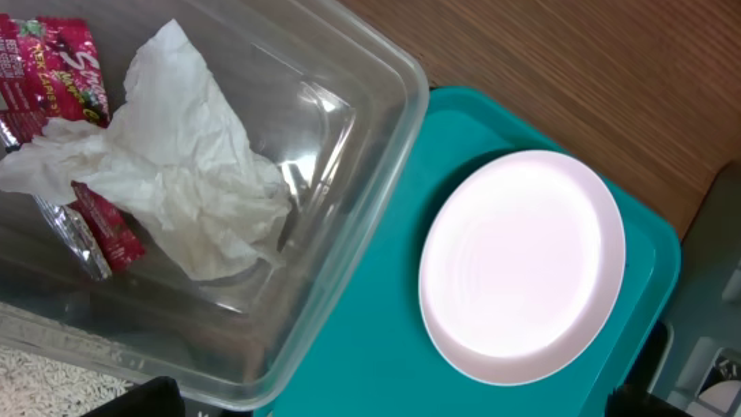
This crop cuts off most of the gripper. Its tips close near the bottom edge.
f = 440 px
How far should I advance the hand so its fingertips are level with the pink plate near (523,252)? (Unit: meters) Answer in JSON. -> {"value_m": 0.248}
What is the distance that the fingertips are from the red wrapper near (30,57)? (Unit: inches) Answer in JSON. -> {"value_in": 10.1}
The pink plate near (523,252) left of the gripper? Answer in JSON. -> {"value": false}
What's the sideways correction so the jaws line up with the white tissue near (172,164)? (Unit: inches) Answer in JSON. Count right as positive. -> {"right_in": -4.8}
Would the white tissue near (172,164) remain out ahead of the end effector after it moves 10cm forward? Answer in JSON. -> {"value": true}
